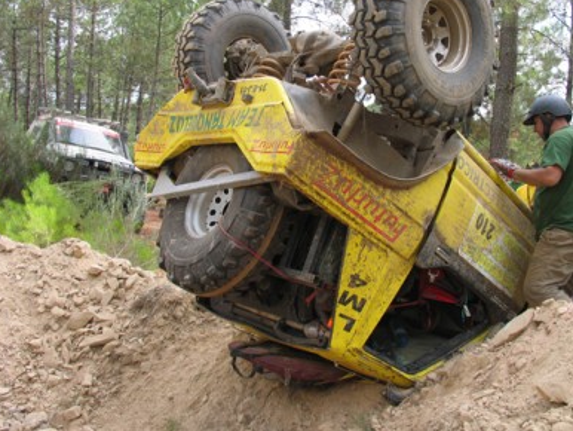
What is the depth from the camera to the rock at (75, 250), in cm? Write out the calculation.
Edge pixels: (64, 251), (90, 251)
Physical span across the view: about 22.0 cm
Apparent span = 90 - 64 = 26 px
Focal length: about 650 px
Distance = focal length * physical span / apparent span = 650 * 22.0 / 26 = 550.0 cm
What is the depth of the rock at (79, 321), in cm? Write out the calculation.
Edge pixels: (66, 323), (93, 316)
Physical span across the view: about 20.6 cm
Apparent span = sqrt((93 - 66)^2 + (323 - 316)^2) = 28 px
Distance = focal length * physical span / apparent span = 650 * 20.6 / 28 = 478.2 cm
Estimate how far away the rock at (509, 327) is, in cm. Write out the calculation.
Edge pixels: (488, 347), (534, 310)
Physical span across the view: about 31.7 cm
Apparent span = sqrt((534 - 488)^2 + (347 - 310)^2) = 59 px
Distance = focal length * physical span / apparent span = 650 * 31.7 / 59 = 349.2 cm
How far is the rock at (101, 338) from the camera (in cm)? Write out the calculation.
Edge pixels: (80, 346), (116, 333)
Physical span across the view: about 27.4 cm
Apparent span = sqrt((116 - 80)^2 + (346 - 333)^2) = 38 px
Distance = focal length * physical span / apparent span = 650 * 27.4 / 38 = 468.7 cm
